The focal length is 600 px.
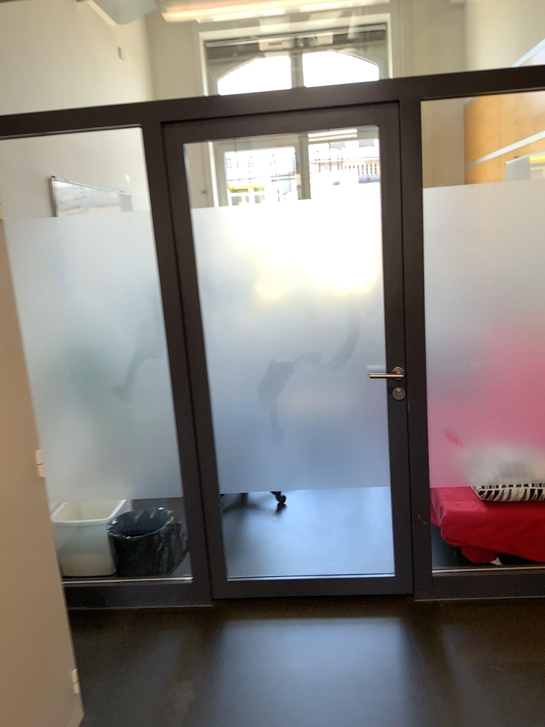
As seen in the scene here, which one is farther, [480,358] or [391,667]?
[480,358]

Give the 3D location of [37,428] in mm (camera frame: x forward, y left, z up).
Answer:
(2629, 1019, -318)

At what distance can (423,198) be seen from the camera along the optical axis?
2.36 meters

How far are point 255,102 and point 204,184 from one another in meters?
0.37

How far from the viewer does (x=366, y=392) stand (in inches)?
100

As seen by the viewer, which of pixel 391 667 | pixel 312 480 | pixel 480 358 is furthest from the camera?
pixel 312 480

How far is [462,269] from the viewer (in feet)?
7.85

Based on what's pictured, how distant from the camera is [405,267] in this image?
2395 millimetres

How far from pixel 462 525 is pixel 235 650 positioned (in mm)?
1105

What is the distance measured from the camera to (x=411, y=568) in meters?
2.65

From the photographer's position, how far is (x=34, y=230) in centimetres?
250

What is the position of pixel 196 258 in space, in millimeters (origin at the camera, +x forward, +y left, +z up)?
(2471, 308, 396)

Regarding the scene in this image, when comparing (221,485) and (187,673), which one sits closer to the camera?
(187,673)

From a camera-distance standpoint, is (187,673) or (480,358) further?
(480,358)

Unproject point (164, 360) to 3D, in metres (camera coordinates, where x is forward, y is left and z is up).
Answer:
(2.55, 0.45, -0.02)

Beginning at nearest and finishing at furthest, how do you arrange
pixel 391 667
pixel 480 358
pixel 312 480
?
pixel 391 667 < pixel 480 358 < pixel 312 480

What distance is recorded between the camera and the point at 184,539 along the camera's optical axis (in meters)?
2.75

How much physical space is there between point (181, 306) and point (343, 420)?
0.83 meters

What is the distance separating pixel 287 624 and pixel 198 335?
4.14 feet

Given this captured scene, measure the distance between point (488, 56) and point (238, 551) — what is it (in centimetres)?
398

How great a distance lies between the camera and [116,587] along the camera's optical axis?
109 inches

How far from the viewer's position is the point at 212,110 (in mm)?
2324

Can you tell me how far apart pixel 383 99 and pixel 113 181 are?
2.44 meters
